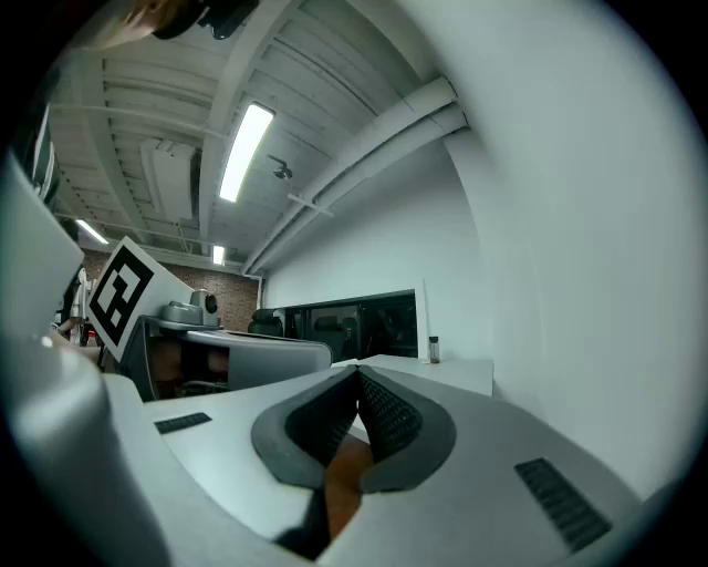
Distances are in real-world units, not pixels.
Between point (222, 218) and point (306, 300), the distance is 2.32 m.
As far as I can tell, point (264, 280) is 4.60 m from the camera.
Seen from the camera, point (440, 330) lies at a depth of 1.24 m.
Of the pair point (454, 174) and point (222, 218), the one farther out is point (222, 218).
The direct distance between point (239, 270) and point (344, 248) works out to 3.71 m.
